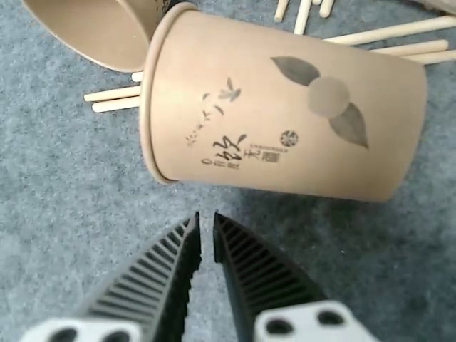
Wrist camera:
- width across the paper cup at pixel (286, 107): 5.0 centimetres
